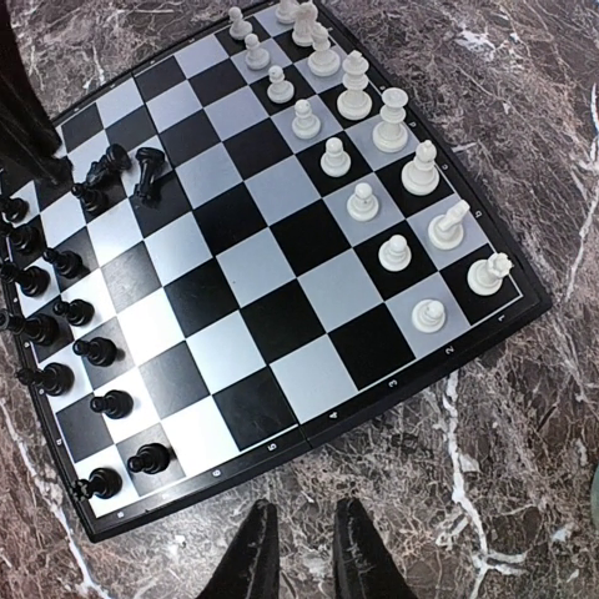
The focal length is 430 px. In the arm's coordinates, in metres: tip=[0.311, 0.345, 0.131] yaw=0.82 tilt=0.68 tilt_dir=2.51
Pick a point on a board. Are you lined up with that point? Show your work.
Board: pixel (256, 317)
Going straight down, the gripper lands at: (328, 455)
Offset right in the picture ≈ -0.034 m
Offset up in the picture ≈ 0.069 m
Picture right, in the arm's axes = (cos(yaw), sin(yaw)) = (cos(0.82), sin(0.82)) = (0.682, 0.731)
Picture up, in the arm's axes = (-sin(yaw), cos(yaw)) = (-0.731, 0.682)
Move = offset right · picture right + offset up · picture up = -0.034 · (0.682, 0.731) + 0.069 · (-0.731, 0.682) = (-0.074, 0.022) m
Target = tip + move = (0.311, 0.345) + (-0.074, 0.022) = (0.237, 0.367) m
Distance to move = √((-0.074)² + 0.022²) = 0.077 m
Lined up (within 0.02 m)? 0.077 ≥ 0.02, so no
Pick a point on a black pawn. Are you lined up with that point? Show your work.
Black pawn: pixel (154, 458)
Going straight down, the gripper lands at: (328, 455)
Offset right in the picture ≈ -0.085 m
Offset up in the picture ≈ -0.003 m
Picture right, in the arm's axes = (cos(yaw), sin(yaw)) = (cos(0.82), sin(0.82)) = (0.682, 0.731)
Picture up, in the arm's axes = (-sin(yaw), cos(yaw)) = (-0.731, 0.682)
Move = offset right · picture right + offset up · picture up = -0.085 · (0.682, 0.731) + (-0.003) · (-0.731, 0.682) = (-0.056, -0.064) m
Target = tip + move = (0.311, 0.345) + (-0.056, -0.064) = (0.255, 0.281) m
Distance to move = √((-0.056)² + (-0.064)²) = 0.085 m
Lined up (within 0.02 m)? 0.085 ≥ 0.02, so no
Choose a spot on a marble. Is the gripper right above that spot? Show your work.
Marble: pixel (574, 105)
Going straight down, the gripper lands at: (328, 455)
Offset right in the picture ≈ 0.176 m
Offset up in the picture ≈ 0.213 m
Picture right, in the arm's axes = (cos(yaw), sin(yaw)) = (cos(0.82), sin(0.82)) = (0.682, 0.731)
Picture up, in the arm's axes = (-sin(yaw), cos(yaw)) = (-0.731, 0.682)
Move = offset right · picture right + offset up · picture up = 0.176 · (0.682, 0.731) + 0.213 · (-0.731, 0.682) = (-0.036, 0.274) m
Target = tip + move = (0.311, 0.345) + (-0.036, 0.274) = (0.275, 0.619) m
Distance to move = √((-0.036)² + 0.274²) = 0.276 m
Lined up (within 0.02 m)? 0.276 ≥ 0.02, so no
